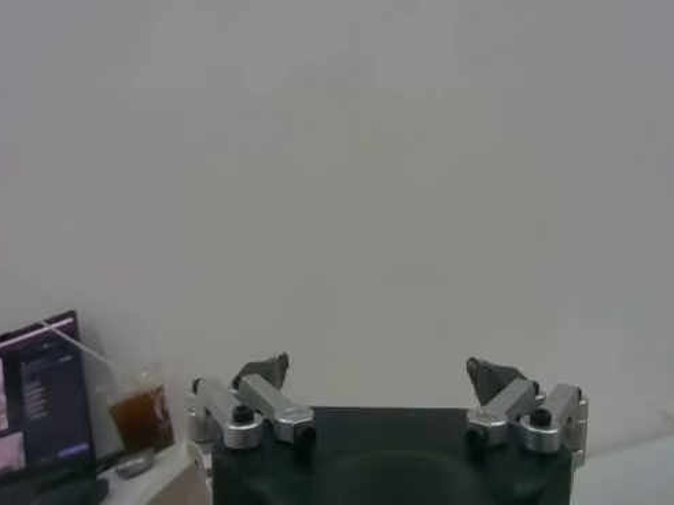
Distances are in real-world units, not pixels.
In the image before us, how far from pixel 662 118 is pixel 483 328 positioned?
1.234 feet

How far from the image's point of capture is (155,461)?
0.63 meters

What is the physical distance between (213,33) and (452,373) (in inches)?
25.48

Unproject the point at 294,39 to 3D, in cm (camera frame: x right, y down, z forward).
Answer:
(-6.5, -32.8, 70.6)

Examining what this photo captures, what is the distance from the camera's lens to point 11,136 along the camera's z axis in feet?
2.69

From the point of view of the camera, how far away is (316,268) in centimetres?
70.1

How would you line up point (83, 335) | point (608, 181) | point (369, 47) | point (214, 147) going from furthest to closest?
point (83, 335), point (214, 147), point (369, 47), point (608, 181)

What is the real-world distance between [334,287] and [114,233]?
0.39 meters

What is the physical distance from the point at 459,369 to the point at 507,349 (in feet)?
0.25

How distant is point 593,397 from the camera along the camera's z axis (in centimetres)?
61.4

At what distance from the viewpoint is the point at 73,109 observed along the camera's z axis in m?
0.79

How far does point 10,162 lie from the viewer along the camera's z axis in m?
0.82

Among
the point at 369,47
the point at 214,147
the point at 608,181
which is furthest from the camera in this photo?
the point at 214,147

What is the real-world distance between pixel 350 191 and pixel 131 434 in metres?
0.48

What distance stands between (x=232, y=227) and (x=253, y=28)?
0.31 meters

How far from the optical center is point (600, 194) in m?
0.61

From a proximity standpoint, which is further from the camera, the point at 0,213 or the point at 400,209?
the point at 0,213

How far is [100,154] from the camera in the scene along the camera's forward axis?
0.78 metres

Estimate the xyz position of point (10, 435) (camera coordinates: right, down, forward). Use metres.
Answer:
(-0.541, 0.304, 0.768)

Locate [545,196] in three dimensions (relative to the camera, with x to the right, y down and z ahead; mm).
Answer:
(295, -78, 626)

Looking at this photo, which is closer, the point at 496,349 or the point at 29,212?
the point at 496,349

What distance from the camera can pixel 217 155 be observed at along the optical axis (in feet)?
2.41

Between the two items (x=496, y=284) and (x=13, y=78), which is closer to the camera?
(x=496, y=284)
